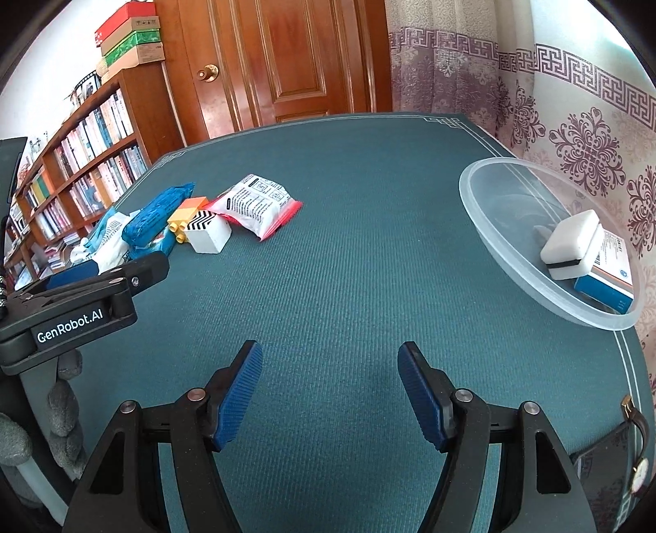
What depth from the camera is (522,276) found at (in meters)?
0.121

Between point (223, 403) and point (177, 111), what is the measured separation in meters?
1.117

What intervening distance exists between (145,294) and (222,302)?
9.6cm

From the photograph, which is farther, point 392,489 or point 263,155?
point 263,155

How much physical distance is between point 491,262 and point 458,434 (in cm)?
15.8

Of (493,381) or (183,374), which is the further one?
(183,374)

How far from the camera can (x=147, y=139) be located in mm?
609

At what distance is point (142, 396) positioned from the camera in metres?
0.129

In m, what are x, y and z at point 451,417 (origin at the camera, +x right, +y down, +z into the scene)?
(0.038, 0.044, 0.063)

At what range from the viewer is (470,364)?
0.123 metres

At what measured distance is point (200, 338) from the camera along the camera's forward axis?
15.8 centimetres

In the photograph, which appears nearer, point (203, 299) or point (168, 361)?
point (168, 361)

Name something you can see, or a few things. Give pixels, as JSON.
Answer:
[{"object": "clear bowl", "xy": [512, 270]}, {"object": "white block", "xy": [572, 242]}, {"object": "wristwatch", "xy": [637, 463]}, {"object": "blue-white box", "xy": [606, 270]}]

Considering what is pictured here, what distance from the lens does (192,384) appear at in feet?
0.444

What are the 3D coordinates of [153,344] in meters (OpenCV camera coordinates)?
(-0.137, 0.052, 0.158)

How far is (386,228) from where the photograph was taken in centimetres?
20.8

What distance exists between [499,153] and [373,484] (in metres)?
0.444

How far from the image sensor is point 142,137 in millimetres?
584
